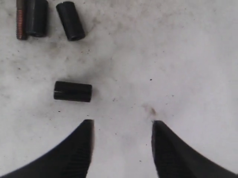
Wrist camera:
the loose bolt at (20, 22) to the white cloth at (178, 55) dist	0.17 metres
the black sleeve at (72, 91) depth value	0.17 metres
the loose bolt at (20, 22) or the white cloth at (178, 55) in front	the loose bolt
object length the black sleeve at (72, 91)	0.03 metres
